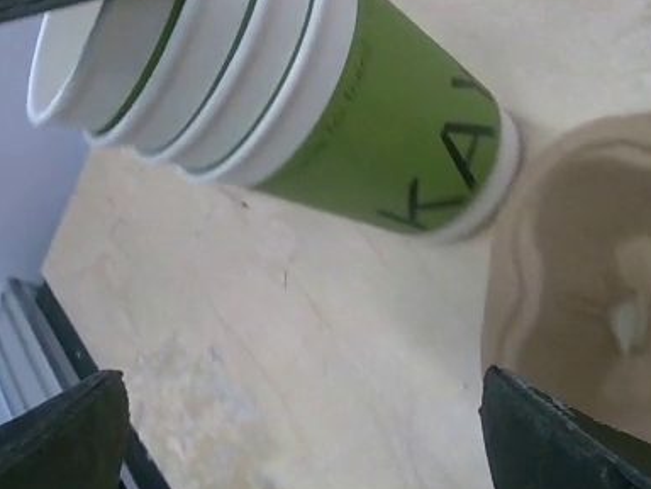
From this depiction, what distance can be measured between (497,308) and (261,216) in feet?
0.631

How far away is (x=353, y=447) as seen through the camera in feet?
0.950

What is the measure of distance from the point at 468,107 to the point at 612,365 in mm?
100

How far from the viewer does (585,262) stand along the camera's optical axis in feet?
0.718

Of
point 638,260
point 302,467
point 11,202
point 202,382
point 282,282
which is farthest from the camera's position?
point 11,202

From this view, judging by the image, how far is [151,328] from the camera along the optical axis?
0.426 metres

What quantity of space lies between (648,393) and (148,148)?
17.1 centimetres

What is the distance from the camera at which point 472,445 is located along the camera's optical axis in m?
0.251

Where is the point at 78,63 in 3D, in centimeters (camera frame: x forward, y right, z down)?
(16.4, -6.0, -4.4)

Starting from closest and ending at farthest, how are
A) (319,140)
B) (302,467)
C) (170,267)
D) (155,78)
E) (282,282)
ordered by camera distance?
1. (155,78)
2. (319,140)
3. (302,467)
4. (282,282)
5. (170,267)

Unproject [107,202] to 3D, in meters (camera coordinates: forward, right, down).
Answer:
(0.512, -0.167, -0.031)

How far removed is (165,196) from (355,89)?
280 millimetres

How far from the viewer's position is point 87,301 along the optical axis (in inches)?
19.63

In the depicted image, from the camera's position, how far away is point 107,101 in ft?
0.571

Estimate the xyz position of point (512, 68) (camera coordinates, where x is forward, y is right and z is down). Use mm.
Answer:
(282, 77, -72)

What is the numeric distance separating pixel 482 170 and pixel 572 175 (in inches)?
1.72

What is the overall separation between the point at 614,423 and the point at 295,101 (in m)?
0.141

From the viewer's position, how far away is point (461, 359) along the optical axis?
264 millimetres

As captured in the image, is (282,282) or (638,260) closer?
(638,260)

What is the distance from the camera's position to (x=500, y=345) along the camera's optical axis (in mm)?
205

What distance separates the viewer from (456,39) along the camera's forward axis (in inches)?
12.09

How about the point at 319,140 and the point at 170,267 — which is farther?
the point at 170,267

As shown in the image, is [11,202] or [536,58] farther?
[11,202]
